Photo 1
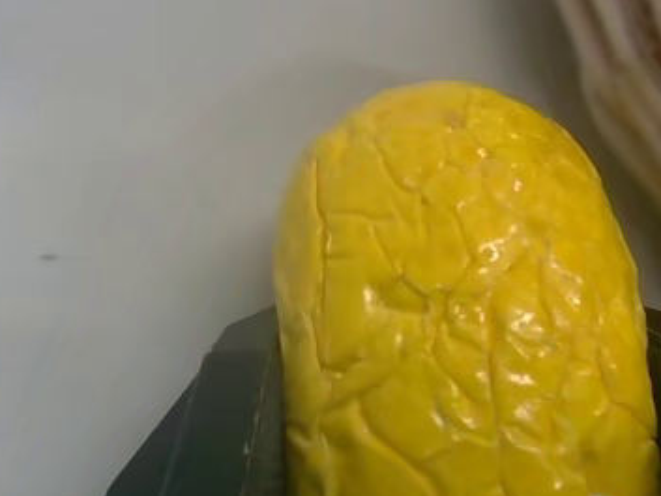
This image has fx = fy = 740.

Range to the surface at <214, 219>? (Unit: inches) About 4.2 inches
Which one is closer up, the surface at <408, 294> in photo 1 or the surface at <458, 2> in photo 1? The surface at <408, 294> in photo 1
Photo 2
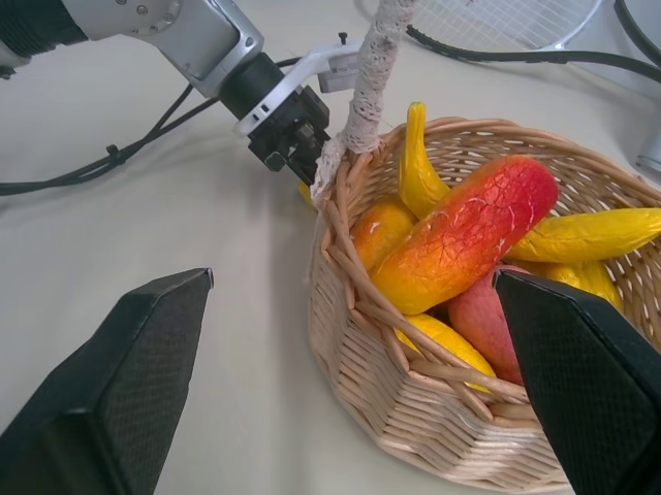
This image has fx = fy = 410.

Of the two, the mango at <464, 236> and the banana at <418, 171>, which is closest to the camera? The mango
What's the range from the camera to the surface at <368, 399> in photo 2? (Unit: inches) About 8.0 inches
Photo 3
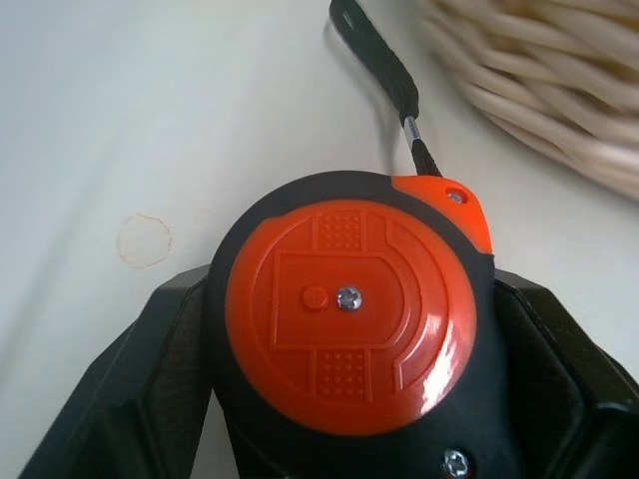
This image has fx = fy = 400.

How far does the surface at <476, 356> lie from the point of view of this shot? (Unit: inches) About 2.8 inches
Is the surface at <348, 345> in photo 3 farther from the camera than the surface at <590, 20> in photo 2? No
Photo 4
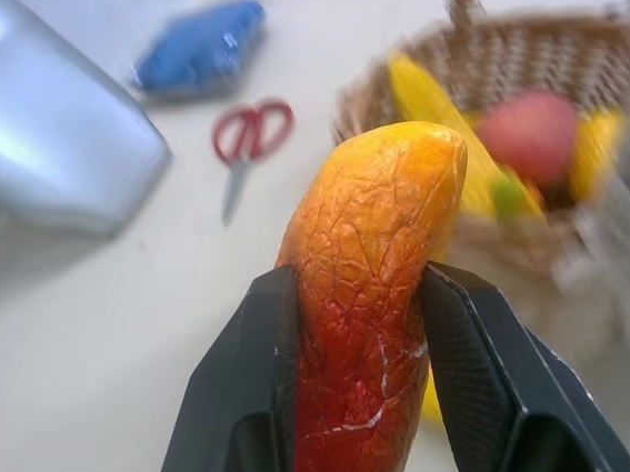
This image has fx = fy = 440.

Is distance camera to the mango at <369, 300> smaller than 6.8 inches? Yes
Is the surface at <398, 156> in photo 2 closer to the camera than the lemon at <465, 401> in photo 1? No
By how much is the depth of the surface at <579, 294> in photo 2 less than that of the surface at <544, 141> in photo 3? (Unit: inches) 1.4 inches
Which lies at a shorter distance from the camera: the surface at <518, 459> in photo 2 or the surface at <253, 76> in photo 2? The surface at <518, 459> in photo 2
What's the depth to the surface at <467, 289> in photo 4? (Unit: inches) About 3.0 inches
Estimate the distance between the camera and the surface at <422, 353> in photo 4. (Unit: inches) About 3.6 inches
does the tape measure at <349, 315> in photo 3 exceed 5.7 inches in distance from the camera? No
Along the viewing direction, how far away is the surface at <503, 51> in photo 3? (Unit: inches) About 3.9 inches
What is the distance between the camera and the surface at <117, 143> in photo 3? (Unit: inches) About 5.1 inches
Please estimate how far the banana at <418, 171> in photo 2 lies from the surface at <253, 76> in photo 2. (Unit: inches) About 4.8 inches
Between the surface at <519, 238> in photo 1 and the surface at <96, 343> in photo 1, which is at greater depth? The surface at <96, 343> in photo 1
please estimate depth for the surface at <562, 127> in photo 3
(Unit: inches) About 4.1 inches
